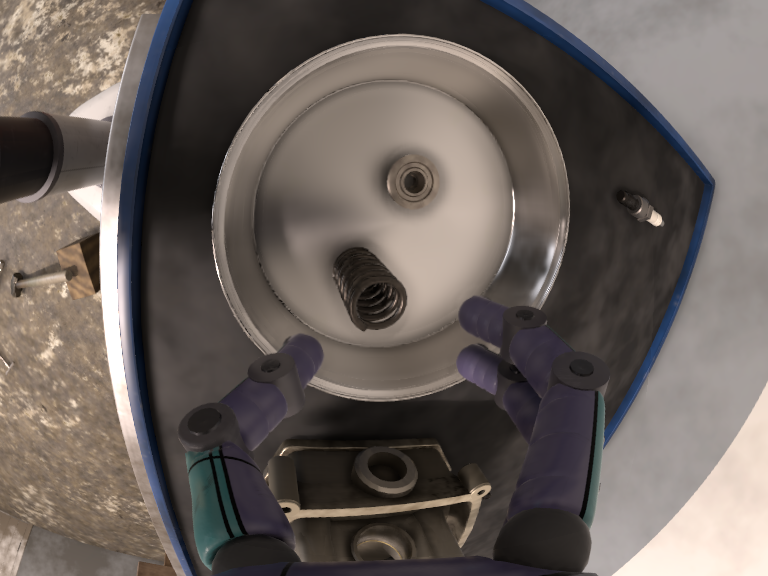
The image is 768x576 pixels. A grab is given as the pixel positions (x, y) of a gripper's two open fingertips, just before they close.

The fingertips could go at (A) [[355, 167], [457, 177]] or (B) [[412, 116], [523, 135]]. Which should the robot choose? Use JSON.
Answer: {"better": "A", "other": "misses"}

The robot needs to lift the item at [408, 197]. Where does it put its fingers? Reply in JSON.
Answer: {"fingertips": [[361, 172], [451, 182]]}

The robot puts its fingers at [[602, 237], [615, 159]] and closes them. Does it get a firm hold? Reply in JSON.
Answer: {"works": false, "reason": "slips"}

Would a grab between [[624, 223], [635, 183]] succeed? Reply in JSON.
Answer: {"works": true}

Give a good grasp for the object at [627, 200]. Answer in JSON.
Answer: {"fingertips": [[621, 228], [633, 178]]}

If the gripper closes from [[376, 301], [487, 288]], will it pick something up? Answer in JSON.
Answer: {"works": false, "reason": "finger_hits_object"}

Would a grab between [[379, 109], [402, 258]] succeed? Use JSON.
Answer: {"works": false, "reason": "finger_hits_object"}

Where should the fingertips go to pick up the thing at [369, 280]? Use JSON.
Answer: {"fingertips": [[316, 304], [404, 247]]}

